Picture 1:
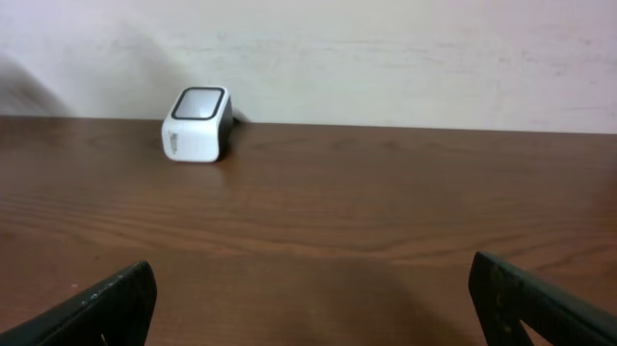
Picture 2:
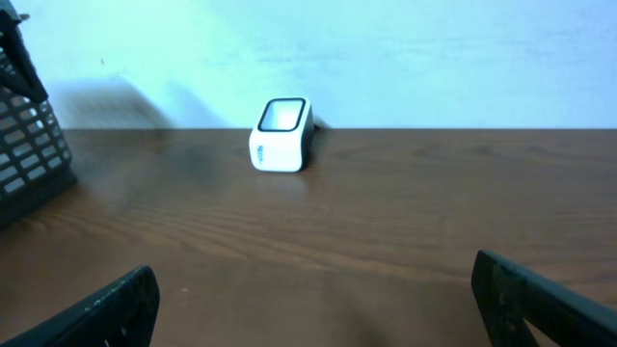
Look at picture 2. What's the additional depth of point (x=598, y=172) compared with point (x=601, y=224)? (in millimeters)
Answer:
approx. 74 mm
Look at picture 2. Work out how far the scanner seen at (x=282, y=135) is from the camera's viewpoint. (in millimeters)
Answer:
approx. 486 mm
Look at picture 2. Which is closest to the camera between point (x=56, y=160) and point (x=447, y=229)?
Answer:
point (x=447, y=229)
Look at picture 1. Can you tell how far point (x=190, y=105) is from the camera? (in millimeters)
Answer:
approx. 497 mm
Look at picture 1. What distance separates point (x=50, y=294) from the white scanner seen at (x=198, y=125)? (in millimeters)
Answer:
approx. 264 mm
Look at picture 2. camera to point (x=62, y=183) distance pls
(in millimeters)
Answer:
approx. 566 mm
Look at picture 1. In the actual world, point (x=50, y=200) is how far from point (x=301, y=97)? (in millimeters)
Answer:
approx. 413 mm
